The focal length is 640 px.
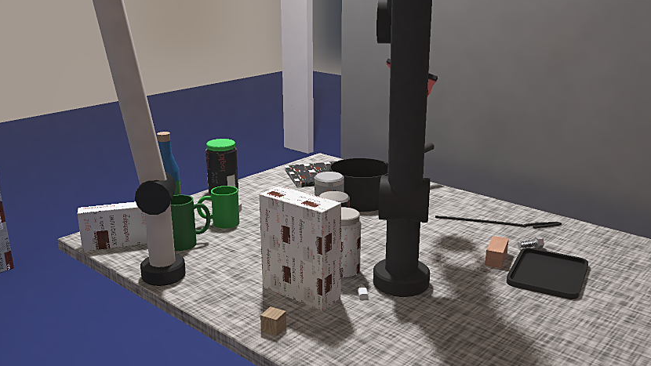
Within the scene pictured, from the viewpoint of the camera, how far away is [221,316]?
1.20 m

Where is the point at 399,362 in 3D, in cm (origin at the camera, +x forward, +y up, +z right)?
(106.4, -29.6, 12.2)

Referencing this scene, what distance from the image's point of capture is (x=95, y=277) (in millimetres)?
2791

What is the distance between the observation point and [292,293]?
4.111ft

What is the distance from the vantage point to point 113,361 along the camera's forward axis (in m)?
2.22

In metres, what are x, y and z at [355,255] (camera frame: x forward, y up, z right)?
(1.325, -0.148, 0.062)

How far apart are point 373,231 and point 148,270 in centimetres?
54.6

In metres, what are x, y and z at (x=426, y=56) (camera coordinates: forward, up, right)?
(1.096, 0.216, 0.171)

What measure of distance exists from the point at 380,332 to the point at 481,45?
100.0 centimetres

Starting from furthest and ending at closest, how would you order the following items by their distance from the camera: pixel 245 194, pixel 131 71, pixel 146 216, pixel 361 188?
pixel 245 194 > pixel 361 188 > pixel 146 216 > pixel 131 71

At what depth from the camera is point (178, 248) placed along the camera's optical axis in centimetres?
146.0

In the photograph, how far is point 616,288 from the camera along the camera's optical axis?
4.267 ft

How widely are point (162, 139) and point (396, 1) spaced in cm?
71.8

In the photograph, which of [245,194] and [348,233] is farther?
[245,194]

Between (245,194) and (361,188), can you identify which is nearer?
(361,188)

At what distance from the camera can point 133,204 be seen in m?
1.47

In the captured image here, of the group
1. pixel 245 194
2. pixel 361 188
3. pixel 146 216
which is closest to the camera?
pixel 146 216

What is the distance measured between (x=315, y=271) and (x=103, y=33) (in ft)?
1.90

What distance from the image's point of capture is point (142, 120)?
1211 mm

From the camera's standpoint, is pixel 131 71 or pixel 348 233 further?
pixel 348 233

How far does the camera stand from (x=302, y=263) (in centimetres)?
121.5

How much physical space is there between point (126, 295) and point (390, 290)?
1697mm

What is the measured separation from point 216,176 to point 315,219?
66.4cm
